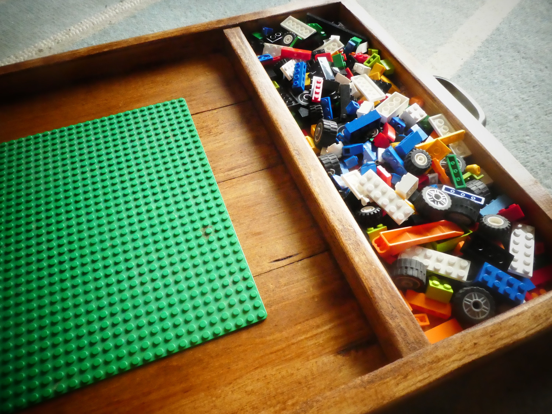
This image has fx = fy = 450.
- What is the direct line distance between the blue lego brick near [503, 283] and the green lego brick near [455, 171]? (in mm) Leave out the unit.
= 87
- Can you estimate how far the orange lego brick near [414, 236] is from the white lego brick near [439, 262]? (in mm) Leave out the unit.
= 22
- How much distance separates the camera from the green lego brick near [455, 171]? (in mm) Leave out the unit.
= 319
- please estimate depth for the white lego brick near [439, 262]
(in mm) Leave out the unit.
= 286
